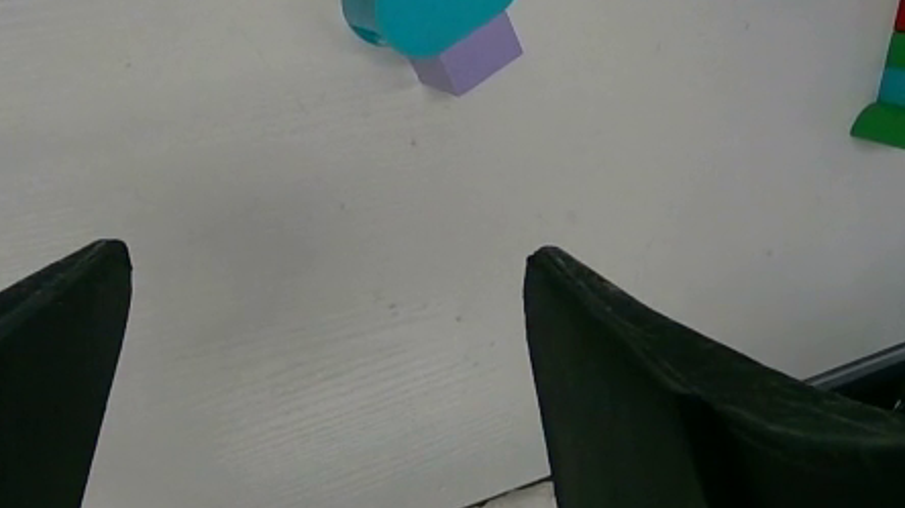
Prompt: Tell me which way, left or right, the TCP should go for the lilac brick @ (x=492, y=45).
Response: right

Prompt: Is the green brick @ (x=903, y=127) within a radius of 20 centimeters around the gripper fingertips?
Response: nope

